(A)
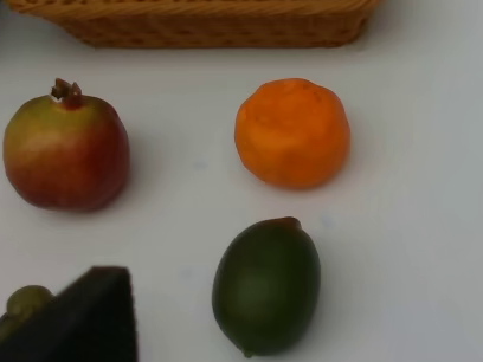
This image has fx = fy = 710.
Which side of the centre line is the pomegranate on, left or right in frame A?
Left

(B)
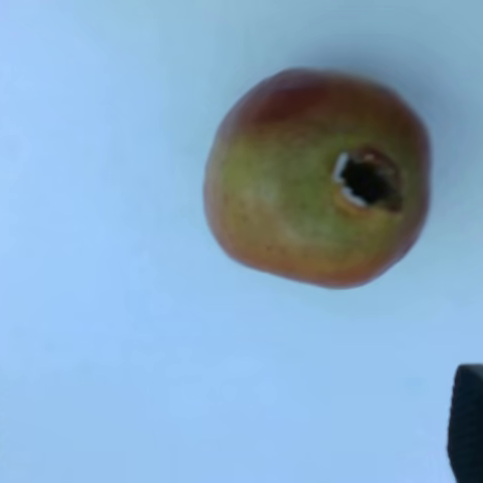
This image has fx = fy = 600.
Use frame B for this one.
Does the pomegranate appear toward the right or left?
Right

